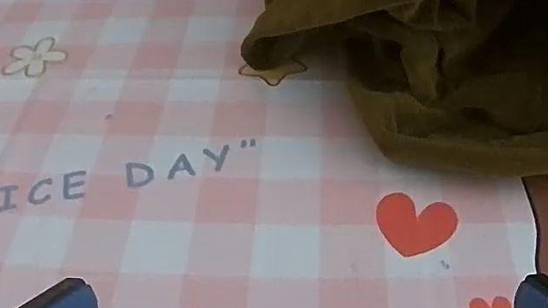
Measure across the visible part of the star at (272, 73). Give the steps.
Actual size ≈ 2.9 cm
Edge pixels: (251, 76), (305, 69)
Apparent size = sqrt((305 - 251)^2 + (76 - 69)^2) = 54 px
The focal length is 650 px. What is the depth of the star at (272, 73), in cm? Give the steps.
Depth = focal length * actual size / apparent size = 650 * 2.9 / 54 = 34.9 cm
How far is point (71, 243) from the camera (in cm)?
25.6
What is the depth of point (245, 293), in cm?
24.0
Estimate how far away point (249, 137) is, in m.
0.304
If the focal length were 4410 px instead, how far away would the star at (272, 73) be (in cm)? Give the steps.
Depth = focal length * actual size / apparent size = 4410 * 2.9 / 54 = 236.8 cm
